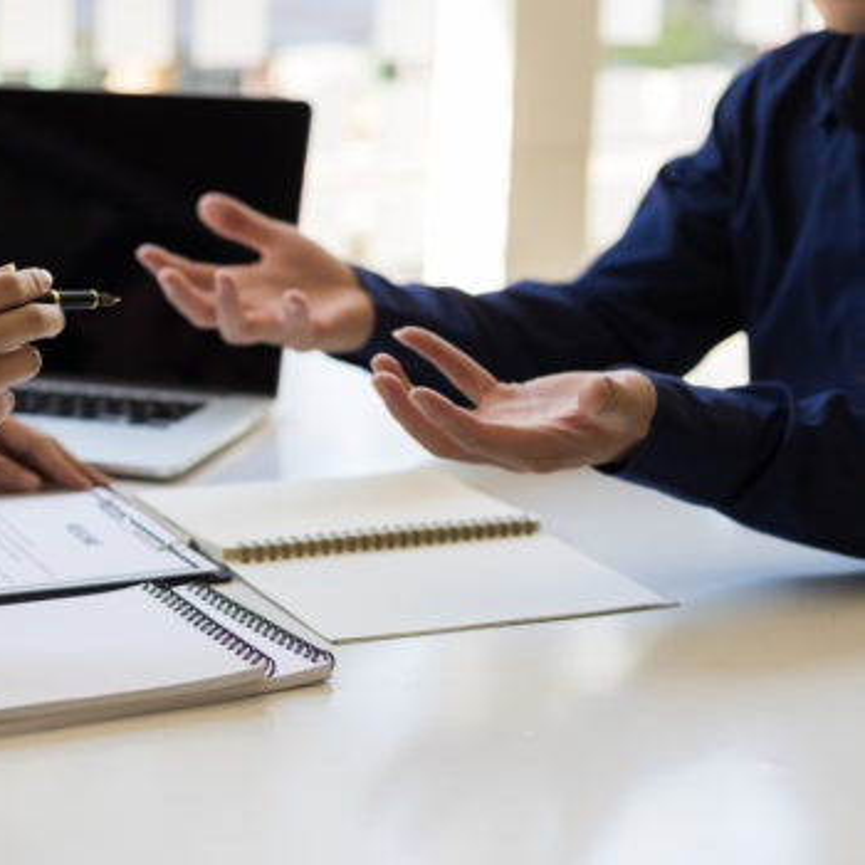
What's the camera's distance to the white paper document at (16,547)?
1211 millimeters
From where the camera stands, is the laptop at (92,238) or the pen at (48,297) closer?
the pen
